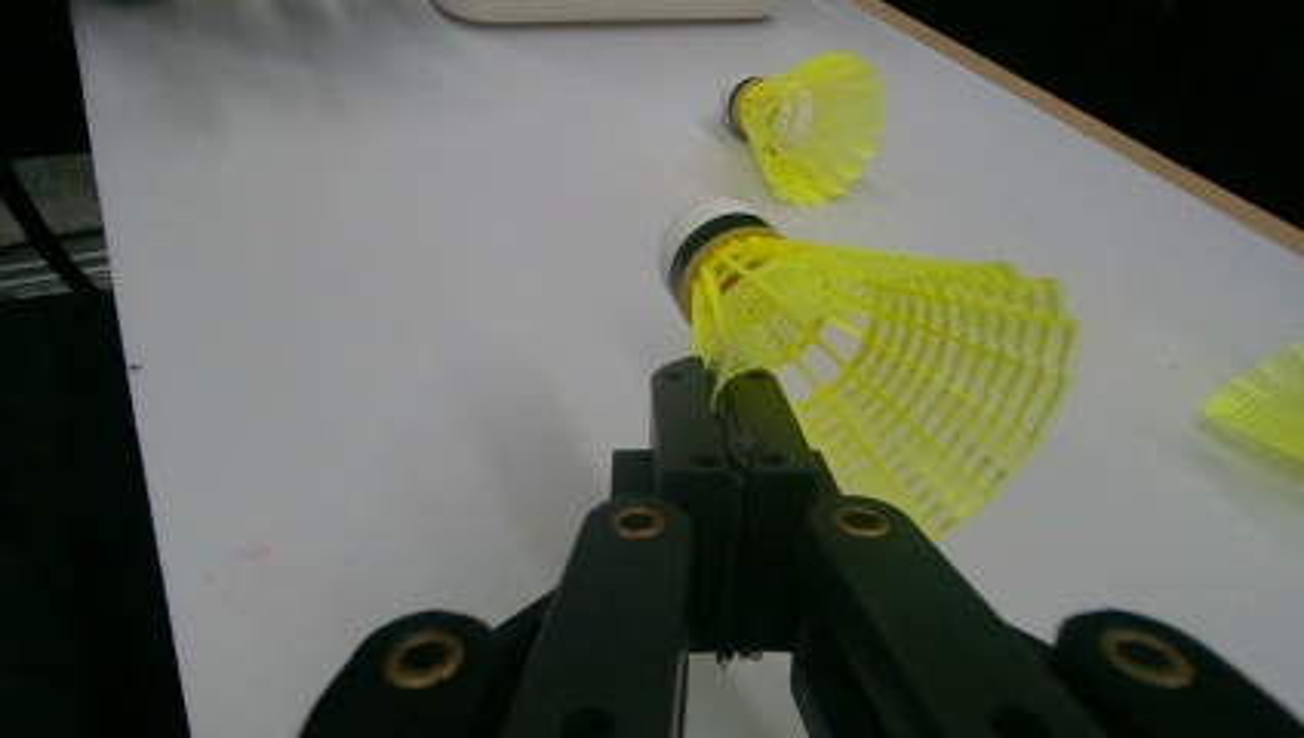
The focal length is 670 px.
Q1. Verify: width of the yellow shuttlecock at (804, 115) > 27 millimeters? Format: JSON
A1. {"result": true}

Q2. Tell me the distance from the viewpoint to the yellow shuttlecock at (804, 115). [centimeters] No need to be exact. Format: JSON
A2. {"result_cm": 32}

